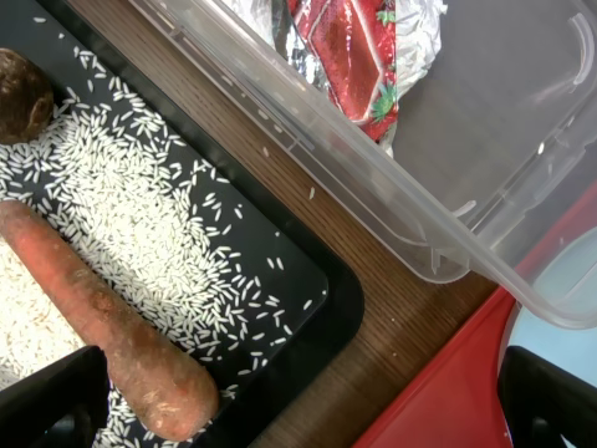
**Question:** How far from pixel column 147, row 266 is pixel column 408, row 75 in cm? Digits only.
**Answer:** 16.6

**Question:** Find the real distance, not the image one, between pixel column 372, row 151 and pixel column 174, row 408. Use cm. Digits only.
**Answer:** 14.7

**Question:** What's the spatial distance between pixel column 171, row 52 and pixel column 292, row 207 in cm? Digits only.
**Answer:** 10.6

